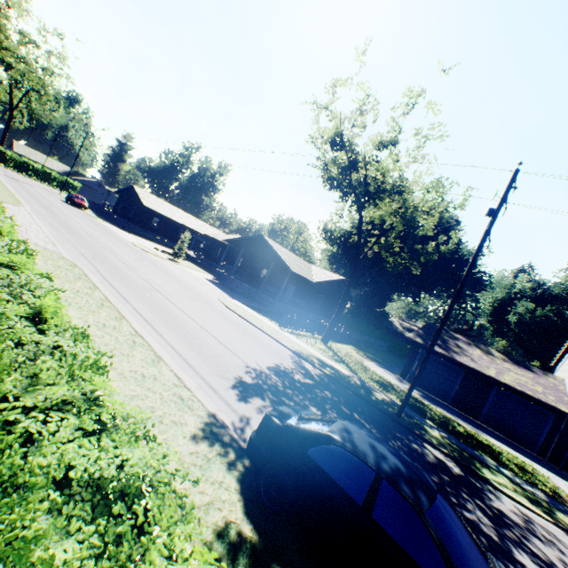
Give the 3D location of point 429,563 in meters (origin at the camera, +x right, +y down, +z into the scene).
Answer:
(1.75, 3.35, 3.40)

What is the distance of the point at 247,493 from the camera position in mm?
4602

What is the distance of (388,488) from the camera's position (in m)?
3.95

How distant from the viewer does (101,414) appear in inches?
98.2

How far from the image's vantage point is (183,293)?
57.6 ft

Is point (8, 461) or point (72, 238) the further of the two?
point (72, 238)

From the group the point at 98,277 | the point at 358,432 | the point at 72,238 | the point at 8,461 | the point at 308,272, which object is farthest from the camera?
the point at 308,272

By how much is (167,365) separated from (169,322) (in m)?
3.98

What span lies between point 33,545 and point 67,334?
2526mm

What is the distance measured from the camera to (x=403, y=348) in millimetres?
44750

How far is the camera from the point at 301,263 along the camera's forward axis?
1347 inches

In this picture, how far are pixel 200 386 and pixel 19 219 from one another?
16.8 metres

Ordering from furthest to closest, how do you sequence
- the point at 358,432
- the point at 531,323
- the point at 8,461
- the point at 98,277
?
the point at 531,323 → the point at 98,277 → the point at 358,432 → the point at 8,461

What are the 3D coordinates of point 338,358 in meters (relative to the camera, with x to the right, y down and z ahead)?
(3.84, 5.28, 20.00)

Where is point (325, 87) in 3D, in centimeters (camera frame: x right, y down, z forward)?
(276, -1314, 1898)

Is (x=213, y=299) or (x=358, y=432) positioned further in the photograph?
(x=213, y=299)

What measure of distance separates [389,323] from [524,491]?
47.9 m

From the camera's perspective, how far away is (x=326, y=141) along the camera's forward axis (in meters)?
22.4

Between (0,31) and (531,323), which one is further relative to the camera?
(531,323)

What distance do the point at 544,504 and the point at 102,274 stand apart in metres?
20.2

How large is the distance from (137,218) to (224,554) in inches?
1869

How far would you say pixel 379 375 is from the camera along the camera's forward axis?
20688mm

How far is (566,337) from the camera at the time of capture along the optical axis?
142 feet
